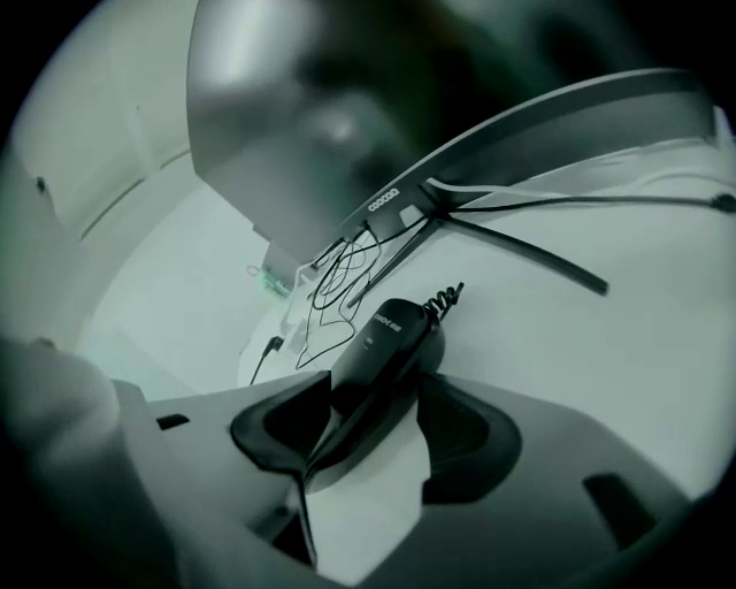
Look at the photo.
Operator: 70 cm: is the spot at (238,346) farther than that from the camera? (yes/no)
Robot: Yes
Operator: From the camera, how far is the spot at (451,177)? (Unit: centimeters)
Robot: 22.6
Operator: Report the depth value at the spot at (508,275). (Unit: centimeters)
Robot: 13.9
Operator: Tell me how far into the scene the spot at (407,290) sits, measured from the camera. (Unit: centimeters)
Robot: 23.5
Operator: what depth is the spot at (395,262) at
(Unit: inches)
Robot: 11.5
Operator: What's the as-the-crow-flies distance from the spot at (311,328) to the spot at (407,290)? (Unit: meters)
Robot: 0.280
